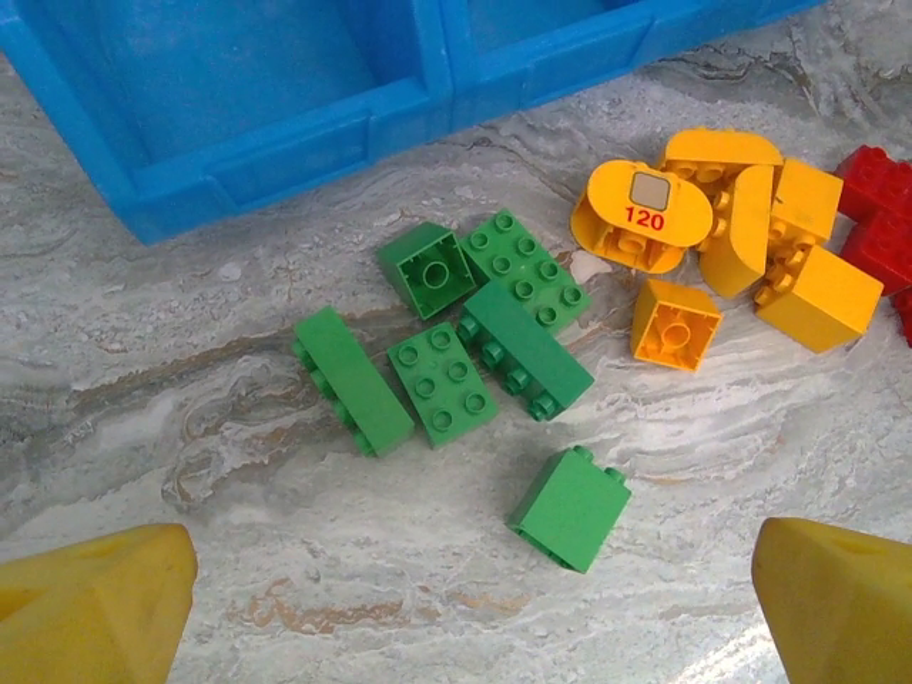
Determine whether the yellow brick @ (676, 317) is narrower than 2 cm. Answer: No.
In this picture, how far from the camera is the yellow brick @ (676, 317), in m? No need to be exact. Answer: 0.26 m.
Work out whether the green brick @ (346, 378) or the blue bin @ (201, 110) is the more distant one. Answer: The blue bin.
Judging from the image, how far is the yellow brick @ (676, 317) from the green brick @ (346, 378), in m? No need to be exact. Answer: 0.15 m.
